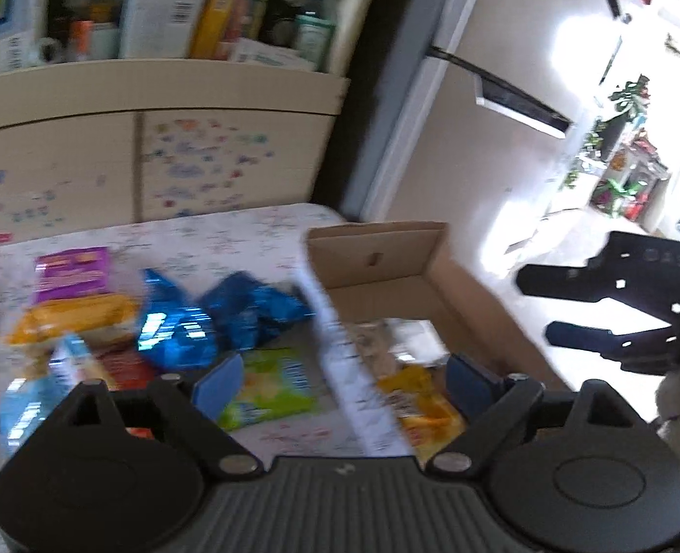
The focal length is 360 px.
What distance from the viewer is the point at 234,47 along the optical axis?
345mm

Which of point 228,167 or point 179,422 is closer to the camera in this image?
point 179,422

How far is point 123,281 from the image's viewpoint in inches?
12.83

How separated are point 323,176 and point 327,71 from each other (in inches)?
8.66

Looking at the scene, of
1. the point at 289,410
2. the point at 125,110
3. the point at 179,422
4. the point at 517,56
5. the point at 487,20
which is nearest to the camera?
the point at 179,422

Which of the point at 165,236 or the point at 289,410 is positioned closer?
the point at 289,410

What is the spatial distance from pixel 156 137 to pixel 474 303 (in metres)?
0.406

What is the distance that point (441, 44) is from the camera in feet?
1.249

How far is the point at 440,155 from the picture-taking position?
19.54 inches

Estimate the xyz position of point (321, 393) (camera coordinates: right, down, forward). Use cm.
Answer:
(-1.6, 10.0, 29.9)

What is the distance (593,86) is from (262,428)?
0.969 meters

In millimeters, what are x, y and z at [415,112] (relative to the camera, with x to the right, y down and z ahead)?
(100, -215, 437)

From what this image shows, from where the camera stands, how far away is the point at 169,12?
0.845ft

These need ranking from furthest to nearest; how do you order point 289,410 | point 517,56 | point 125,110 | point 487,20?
point 517,56
point 487,20
point 125,110
point 289,410

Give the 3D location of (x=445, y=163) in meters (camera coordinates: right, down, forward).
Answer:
(0.159, -0.171, 0.516)

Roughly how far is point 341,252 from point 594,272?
0.248m

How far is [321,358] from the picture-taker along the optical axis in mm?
318

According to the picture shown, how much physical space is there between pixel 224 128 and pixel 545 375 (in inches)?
17.71

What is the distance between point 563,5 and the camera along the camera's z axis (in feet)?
1.273

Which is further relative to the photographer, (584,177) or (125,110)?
(584,177)

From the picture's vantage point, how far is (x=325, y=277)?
36.9 cm

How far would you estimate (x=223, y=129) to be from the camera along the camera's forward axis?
1.288 ft

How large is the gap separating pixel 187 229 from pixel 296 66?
0.808 feet
